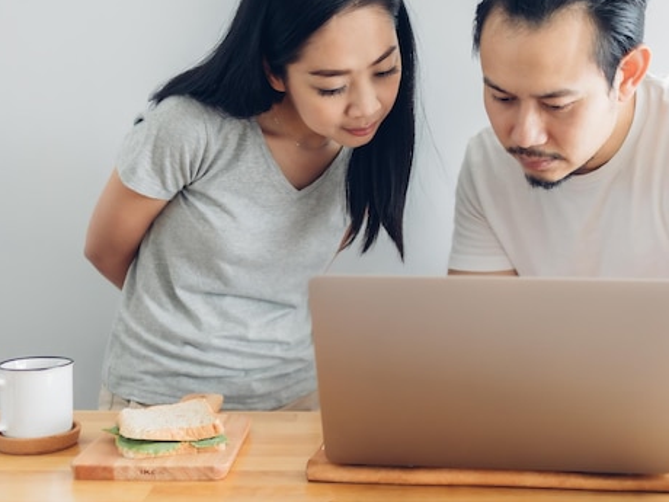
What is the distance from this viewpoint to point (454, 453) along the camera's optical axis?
0.88 m

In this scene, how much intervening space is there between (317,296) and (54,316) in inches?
51.6

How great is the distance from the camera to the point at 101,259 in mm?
1656

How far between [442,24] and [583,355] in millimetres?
1214

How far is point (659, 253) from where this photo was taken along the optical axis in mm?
1453

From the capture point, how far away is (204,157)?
1.52 m

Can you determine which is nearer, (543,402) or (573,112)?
(543,402)

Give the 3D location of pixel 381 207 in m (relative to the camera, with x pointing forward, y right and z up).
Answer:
(1.63, 0.09, 0.08)

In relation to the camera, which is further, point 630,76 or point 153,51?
point 153,51

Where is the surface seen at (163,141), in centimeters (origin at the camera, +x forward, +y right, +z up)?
(149, -29, 19)

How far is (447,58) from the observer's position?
1.88 m

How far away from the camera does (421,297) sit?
0.81 metres

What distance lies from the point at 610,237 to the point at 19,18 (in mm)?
1312

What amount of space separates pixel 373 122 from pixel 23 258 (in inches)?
36.4

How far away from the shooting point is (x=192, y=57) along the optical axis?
6.22 feet

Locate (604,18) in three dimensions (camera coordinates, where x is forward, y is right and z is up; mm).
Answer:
(1341, 422, 364)

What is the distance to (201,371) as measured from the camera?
5.06 ft

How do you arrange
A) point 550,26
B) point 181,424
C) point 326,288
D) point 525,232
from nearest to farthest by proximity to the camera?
point 326,288 → point 181,424 → point 550,26 → point 525,232

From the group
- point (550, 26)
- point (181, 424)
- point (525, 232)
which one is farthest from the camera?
point (525, 232)

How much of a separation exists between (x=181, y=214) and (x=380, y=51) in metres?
0.45

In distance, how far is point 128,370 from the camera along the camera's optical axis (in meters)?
1.57

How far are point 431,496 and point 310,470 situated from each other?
5.2 inches

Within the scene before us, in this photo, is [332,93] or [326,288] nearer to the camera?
[326,288]
